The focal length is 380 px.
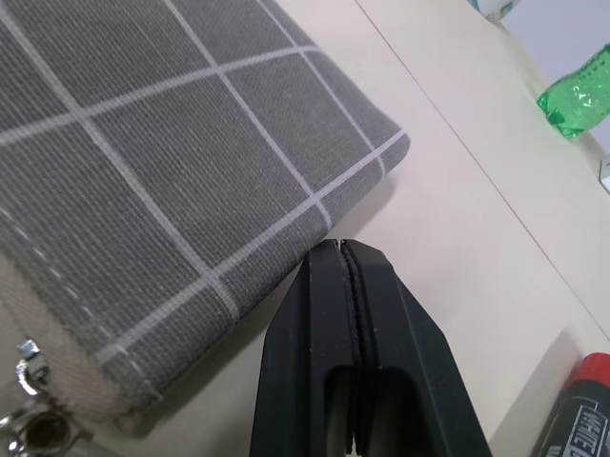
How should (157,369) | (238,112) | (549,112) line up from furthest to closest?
(549,112) → (238,112) → (157,369)

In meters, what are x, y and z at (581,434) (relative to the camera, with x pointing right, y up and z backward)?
(0.100, -0.073, -0.132)

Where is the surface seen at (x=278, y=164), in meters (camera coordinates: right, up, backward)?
(-0.005, 0.016, -0.092)

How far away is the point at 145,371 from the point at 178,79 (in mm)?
63

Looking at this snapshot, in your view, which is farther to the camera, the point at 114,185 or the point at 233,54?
the point at 233,54

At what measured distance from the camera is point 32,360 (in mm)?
63

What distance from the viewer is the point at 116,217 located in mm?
68

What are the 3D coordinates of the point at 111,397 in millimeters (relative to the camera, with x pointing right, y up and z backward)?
(-31, -27, -60)

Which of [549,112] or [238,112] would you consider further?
[549,112]

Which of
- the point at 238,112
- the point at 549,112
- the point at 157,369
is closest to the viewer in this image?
the point at 157,369

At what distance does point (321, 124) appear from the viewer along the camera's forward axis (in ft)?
0.347

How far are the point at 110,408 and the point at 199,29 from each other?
0.088m

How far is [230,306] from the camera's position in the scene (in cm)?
7.3

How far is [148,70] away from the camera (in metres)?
0.082

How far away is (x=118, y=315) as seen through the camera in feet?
0.206

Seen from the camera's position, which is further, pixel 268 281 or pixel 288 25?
pixel 288 25

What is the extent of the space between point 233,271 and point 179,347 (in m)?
0.017

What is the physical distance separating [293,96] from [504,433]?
0.129m

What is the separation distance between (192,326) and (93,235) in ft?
0.077

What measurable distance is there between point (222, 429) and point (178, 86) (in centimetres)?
7.4

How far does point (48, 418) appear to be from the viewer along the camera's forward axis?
0.063 m

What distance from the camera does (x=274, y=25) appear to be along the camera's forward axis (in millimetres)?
113

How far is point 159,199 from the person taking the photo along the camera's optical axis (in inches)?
2.89
